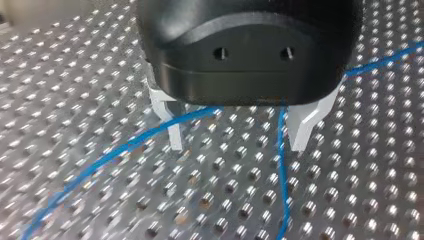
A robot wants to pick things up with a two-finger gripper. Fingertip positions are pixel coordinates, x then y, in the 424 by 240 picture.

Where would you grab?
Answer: [[345, 53], [374, 92]]

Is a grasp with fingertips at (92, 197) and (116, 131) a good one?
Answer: No

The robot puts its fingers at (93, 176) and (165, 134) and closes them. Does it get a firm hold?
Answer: Yes

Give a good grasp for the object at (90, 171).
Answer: [[95, 134], [116, 193]]

